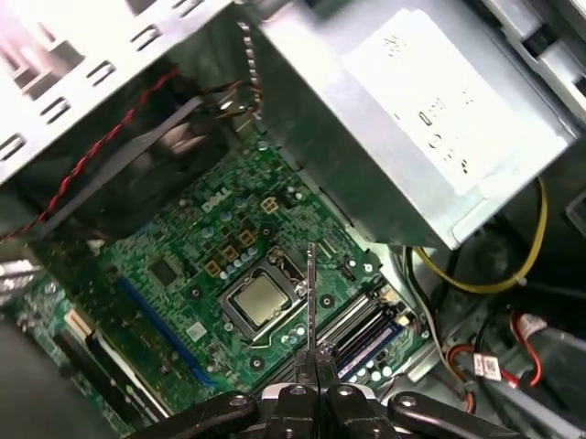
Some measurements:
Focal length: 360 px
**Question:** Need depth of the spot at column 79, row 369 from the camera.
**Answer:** 28.3 cm, roughly.

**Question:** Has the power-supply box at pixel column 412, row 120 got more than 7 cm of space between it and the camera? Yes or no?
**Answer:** Yes.

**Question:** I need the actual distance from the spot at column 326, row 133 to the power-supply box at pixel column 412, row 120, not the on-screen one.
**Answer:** Straight line: 4.4 cm.

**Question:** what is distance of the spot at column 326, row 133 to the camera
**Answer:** Roughly 18.5 cm from the viewpoint.

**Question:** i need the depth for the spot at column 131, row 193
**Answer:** Roughly 19.3 cm.

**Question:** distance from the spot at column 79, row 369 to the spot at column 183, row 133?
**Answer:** 22.0 cm or so.

